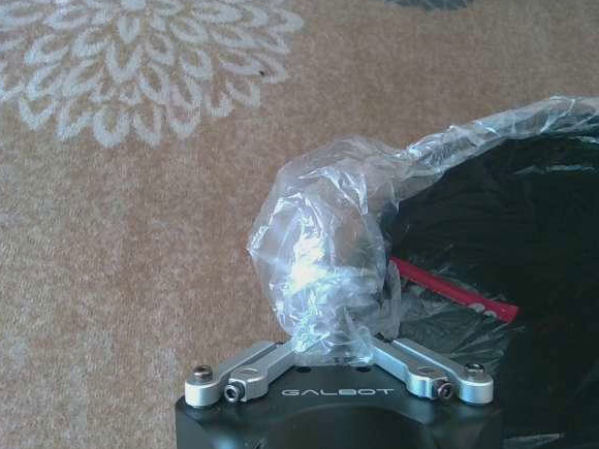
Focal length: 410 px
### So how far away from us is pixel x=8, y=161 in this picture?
Estimated at 44.8 centimetres.

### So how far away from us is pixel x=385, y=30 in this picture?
Estimated at 61.2 centimetres.

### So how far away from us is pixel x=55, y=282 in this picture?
Estimated at 41.1 centimetres.

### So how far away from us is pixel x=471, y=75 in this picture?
Estimated at 60.9 centimetres.

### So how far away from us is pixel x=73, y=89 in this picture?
Estimated at 49.3 centimetres.

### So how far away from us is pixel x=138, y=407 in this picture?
Estimated at 38.3 centimetres.

